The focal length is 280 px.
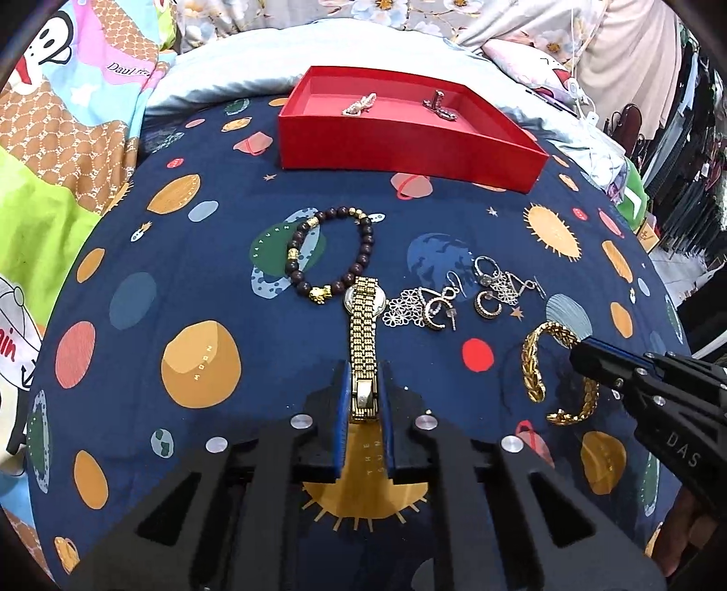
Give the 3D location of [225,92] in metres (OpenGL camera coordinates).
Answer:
(-0.206, 0.301, -0.295)

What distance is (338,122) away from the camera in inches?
6.90

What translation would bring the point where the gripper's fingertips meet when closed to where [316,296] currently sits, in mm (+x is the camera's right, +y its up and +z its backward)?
(-24, 34, -14)

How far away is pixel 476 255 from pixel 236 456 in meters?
0.18

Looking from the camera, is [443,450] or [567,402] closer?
[443,450]

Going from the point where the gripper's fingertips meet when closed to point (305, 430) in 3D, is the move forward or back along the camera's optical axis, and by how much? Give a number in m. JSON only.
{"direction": "back", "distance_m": 0.060}

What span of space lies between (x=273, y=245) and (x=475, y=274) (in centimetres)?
12.9

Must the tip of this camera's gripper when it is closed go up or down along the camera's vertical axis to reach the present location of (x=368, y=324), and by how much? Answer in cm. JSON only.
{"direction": "up", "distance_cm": 2.0}

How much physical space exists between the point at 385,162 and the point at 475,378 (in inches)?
6.88

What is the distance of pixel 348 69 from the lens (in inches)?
12.01

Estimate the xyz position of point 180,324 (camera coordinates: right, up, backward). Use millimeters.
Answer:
(-100, -16, -129)

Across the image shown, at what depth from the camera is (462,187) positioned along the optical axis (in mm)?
221

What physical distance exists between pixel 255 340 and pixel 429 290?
0.10 meters

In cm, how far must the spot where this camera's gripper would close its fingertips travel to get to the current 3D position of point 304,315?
4.1

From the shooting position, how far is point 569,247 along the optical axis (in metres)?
0.20

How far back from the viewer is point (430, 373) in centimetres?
13.2

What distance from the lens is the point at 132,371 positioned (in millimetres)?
109

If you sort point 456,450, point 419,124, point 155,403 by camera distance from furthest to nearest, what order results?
point 419,124 > point 155,403 > point 456,450

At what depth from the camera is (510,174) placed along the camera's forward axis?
21.8 cm

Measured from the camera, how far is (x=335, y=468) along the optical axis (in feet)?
0.20

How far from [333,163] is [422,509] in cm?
23.6

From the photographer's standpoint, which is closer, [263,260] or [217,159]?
[263,260]

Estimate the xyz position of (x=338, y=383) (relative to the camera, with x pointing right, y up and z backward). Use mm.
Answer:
(-9, -32, -98)

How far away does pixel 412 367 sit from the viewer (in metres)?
0.13

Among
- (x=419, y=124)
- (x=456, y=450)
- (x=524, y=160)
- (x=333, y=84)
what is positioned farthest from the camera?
(x=333, y=84)

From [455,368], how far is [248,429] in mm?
105
